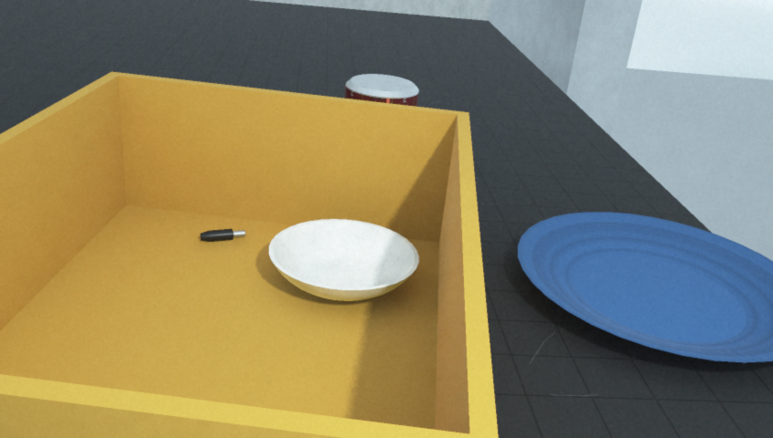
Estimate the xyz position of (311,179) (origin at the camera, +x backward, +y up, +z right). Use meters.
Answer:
(-0.628, 0.034, -0.065)

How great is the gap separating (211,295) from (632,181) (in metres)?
0.523

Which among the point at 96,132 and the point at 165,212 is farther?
the point at 165,212

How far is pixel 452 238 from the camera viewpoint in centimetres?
46.8

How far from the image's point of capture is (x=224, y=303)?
0.523 metres

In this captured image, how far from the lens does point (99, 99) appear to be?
1.882 ft

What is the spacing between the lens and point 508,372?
485mm

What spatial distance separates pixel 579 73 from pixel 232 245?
1.115 m

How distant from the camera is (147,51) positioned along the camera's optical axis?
1173 mm

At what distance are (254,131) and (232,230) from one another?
0.087m

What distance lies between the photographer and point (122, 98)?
0.611 m

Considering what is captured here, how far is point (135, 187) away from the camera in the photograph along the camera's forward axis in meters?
0.645

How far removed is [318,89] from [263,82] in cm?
8.2

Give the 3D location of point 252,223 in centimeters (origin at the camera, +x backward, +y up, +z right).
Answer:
(-64.4, -0.4, -11.7)

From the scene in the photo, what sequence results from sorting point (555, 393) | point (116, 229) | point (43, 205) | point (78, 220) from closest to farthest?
point (555, 393) → point (43, 205) → point (78, 220) → point (116, 229)

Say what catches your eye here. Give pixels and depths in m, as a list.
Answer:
- plate (655, 283): 0.611 m

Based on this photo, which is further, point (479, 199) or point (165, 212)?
point (479, 199)

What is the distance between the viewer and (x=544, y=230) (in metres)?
0.646
